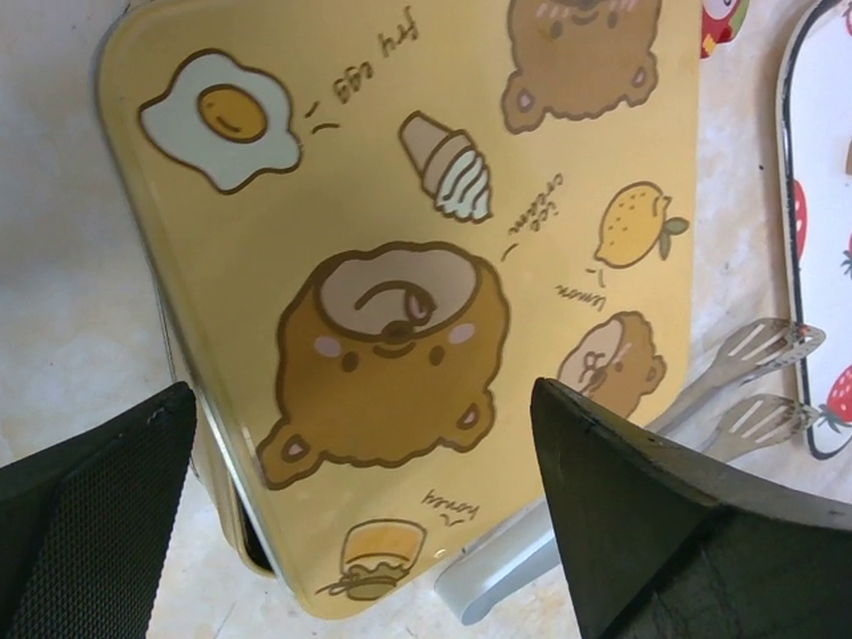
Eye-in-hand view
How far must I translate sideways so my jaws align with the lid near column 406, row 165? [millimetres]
right 11 mm
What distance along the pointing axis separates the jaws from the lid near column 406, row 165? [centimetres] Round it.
~5 cm
